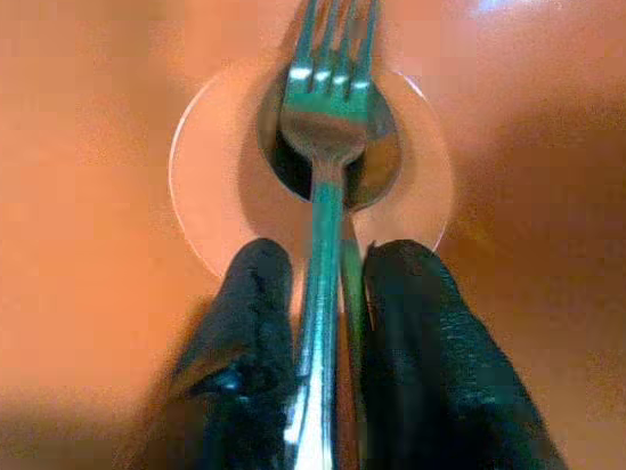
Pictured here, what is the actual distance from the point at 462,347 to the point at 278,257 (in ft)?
0.128

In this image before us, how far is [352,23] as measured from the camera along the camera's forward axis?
138 mm

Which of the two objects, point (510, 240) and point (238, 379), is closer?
point (238, 379)

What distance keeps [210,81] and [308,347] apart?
9.4 cm

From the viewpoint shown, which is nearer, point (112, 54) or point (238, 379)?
point (238, 379)

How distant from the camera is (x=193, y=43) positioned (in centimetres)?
13.0

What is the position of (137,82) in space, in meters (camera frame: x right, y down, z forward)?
(-0.049, -0.042, 0.125)

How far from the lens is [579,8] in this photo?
0.132 m

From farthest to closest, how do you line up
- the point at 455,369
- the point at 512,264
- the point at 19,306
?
the point at 512,264 > the point at 19,306 > the point at 455,369

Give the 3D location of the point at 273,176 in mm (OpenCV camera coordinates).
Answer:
(-12, -18, 143)

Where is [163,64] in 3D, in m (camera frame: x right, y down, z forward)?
(-0.042, -0.048, 0.128)

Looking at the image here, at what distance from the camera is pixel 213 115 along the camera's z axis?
0.138 meters

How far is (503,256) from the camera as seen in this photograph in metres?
0.136

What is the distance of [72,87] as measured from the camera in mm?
114

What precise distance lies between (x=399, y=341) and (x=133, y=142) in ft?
0.302

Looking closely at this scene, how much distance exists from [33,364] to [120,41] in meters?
0.083

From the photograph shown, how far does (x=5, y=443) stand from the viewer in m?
0.081

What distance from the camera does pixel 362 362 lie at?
0.253 feet

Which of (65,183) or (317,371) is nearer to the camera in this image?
(317,371)

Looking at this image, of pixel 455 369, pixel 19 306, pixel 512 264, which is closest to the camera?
pixel 455 369

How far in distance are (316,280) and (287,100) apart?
0.209 feet

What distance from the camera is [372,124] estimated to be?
0.141m

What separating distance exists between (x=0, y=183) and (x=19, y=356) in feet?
0.128
